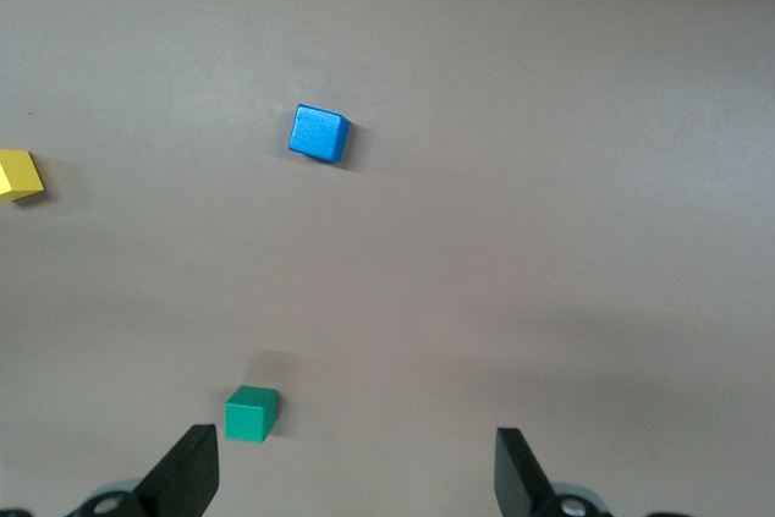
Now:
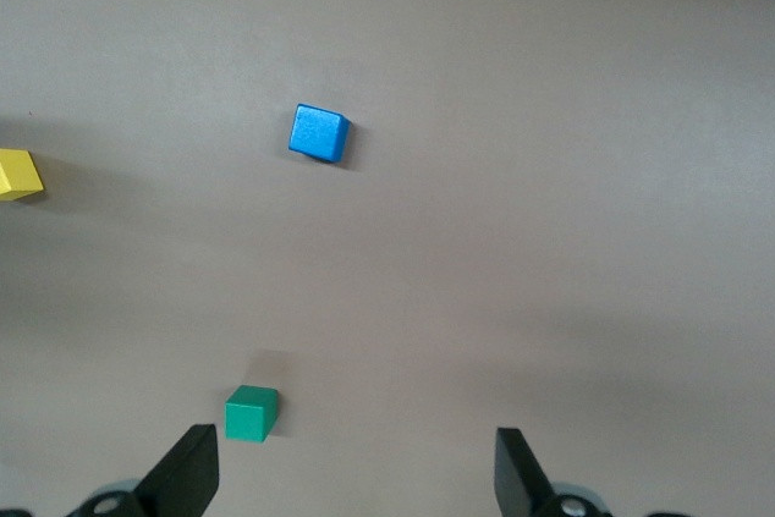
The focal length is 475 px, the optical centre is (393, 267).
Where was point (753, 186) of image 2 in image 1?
[753, 187]
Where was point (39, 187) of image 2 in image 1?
[39, 187]
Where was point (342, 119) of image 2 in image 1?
[343, 119]
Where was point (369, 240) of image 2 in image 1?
[369, 240]
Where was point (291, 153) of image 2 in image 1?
[291, 153]
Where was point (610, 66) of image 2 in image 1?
[610, 67]
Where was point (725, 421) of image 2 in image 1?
[725, 421]
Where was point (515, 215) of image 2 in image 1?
[515, 216]
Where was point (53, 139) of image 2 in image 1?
[53, 140]
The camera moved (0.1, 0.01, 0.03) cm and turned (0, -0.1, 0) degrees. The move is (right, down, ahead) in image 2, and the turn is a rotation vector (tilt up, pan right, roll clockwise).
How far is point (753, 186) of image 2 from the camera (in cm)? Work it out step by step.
Same point in image 1: (753, 187)
Lens distortion: small
With the camera's turn undone = (753, 187) rotated by (0, 0.1, 0) degrees = (754, 187)
Parallax in x = 754 - 753 = 1 px, too small to triangulate
Depth ~ 52.8 cm
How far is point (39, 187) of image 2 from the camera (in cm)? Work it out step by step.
Same point in image 1: (39, 187)
Lens distortion: small
With the camera's turn undone = (39, 187) rotated by (0, 0.1, 0) degrees = (40, 187)
Parallax in x = 40 - 39 = 1 px, too small to triangulate
Depth ~ 57.8 cm
